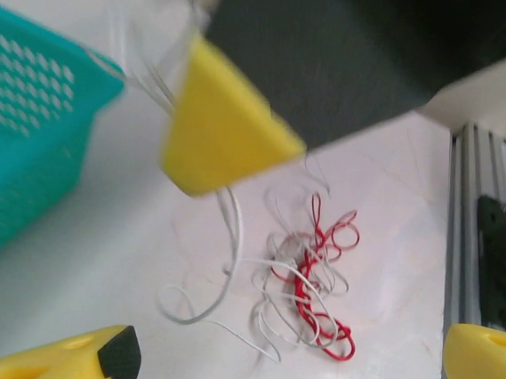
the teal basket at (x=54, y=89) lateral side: Left.
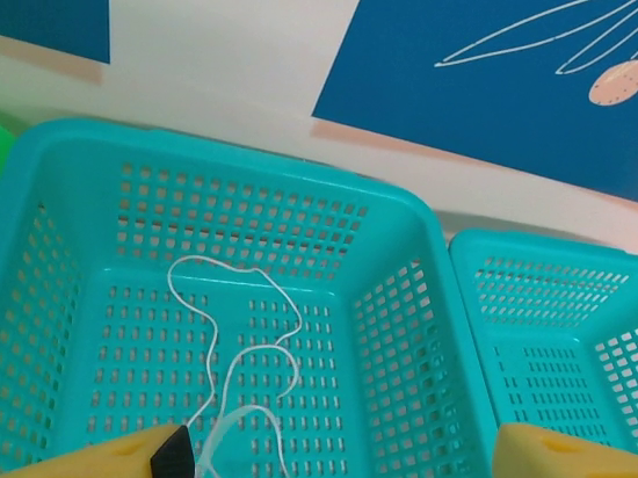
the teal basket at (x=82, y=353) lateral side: Left.
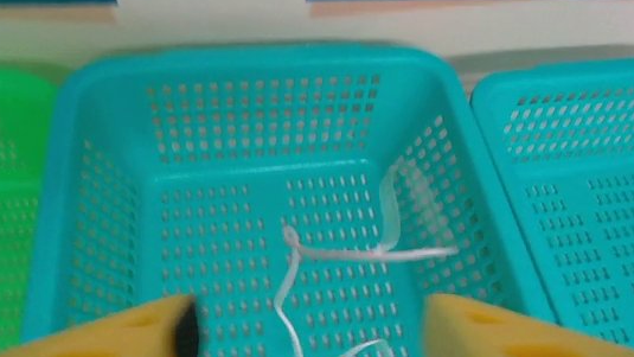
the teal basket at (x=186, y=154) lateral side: Left.
